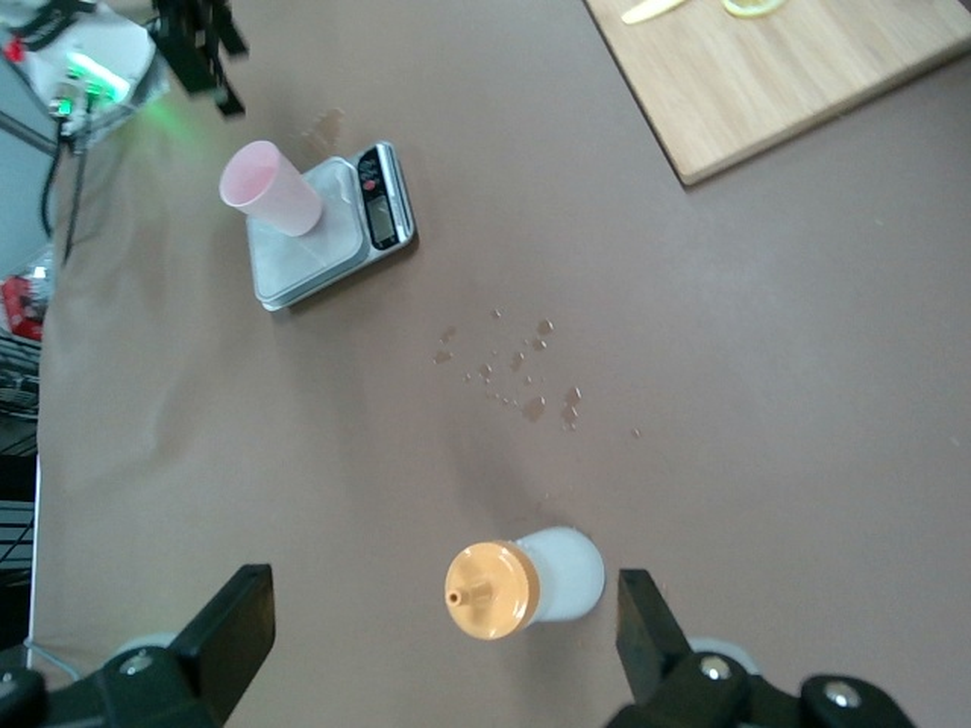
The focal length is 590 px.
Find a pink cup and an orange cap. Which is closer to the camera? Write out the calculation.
Pink cup: at (261, 182), depth ~ 59.0 cm
Orange cap: at (490, 580), depth ~ 33.4 cm
Comparison: 33.4 < 59.0
Closer to the camera: orange cap
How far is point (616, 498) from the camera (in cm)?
47.8
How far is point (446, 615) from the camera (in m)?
0.507
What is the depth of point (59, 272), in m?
0.898
